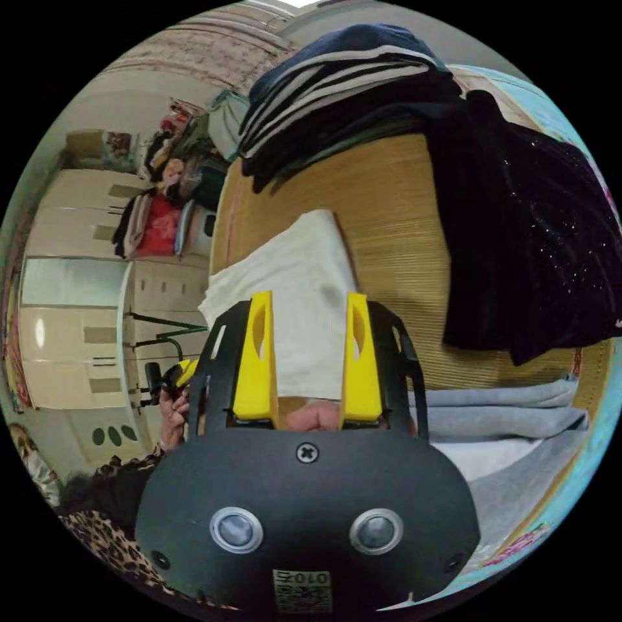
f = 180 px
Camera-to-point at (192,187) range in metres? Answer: 1.108 meters.
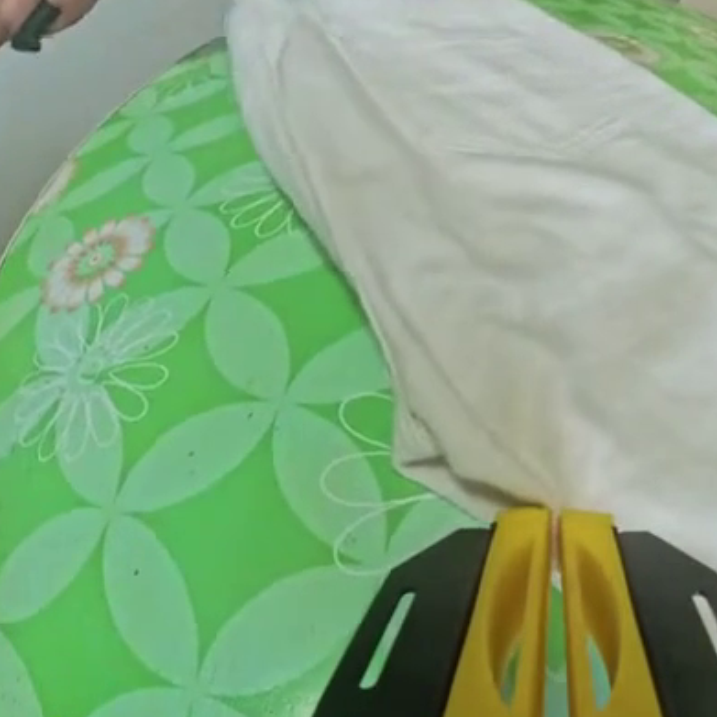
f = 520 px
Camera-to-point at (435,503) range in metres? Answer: 0.227 meters.
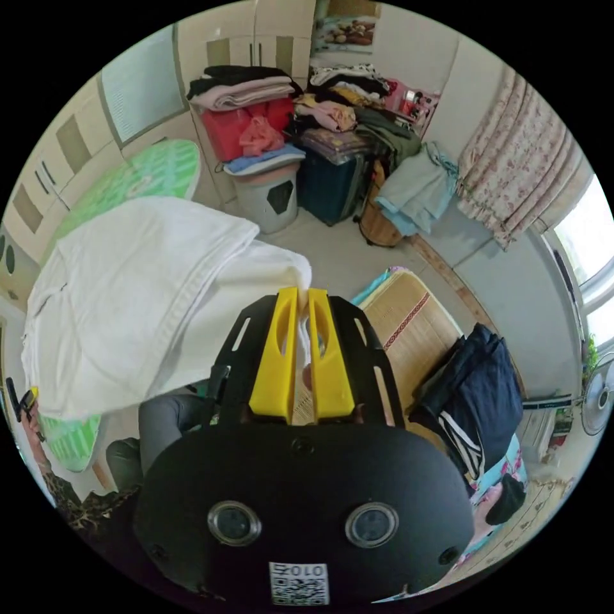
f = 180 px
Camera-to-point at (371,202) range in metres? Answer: 1.085 meters.
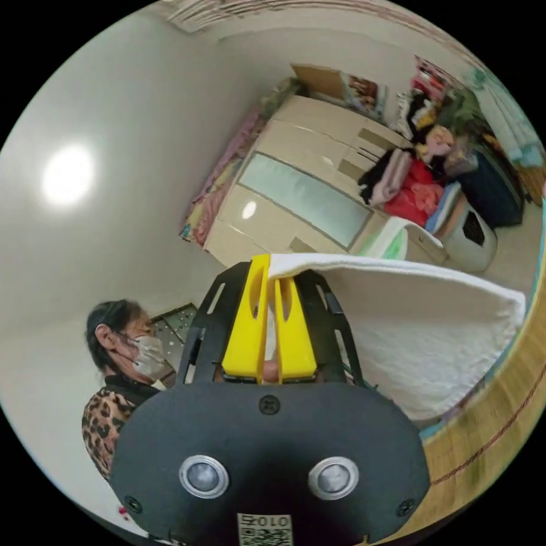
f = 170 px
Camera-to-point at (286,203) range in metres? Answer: 1.866 meters.
